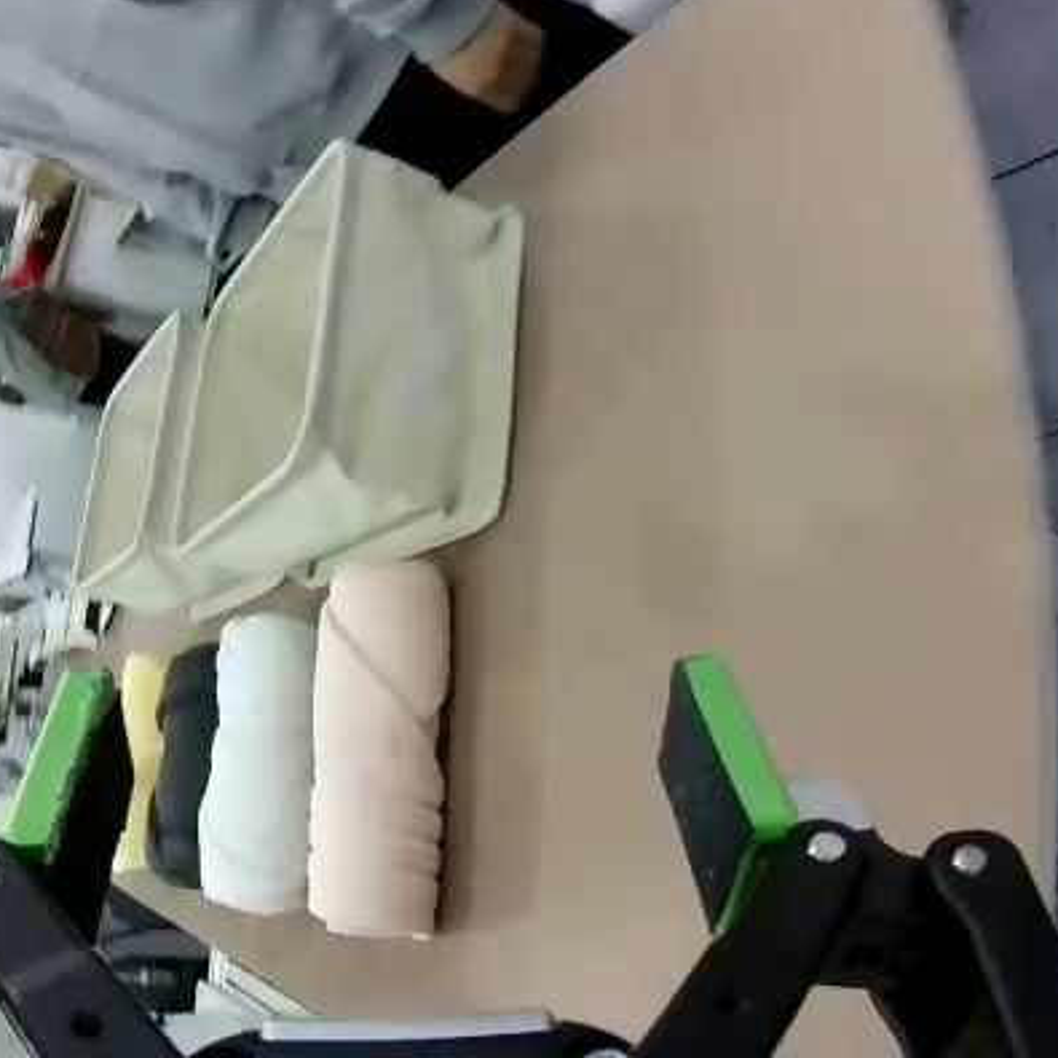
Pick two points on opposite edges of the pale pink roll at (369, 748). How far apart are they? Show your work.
Physical size ≈ 7.0 cm
Edge pixels: (315, 747), (436, 750)
Size in pixels = √((436 − 315)² + (750 − 747)²) = 121 px
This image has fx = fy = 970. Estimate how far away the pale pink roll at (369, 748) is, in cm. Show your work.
Depth = focal length × physical size ÷ size in pixels = 970 × 7.0 ÷ 121 = 56.1 cm
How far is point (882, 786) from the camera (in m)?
0.303
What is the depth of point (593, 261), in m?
0.542
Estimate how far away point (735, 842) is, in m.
0.104
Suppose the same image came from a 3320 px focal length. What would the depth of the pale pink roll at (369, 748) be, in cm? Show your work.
Depth = focal length × physical size ÷ size in pixels = 3320 × 7.0 ÷ 121 = 192.1 cm
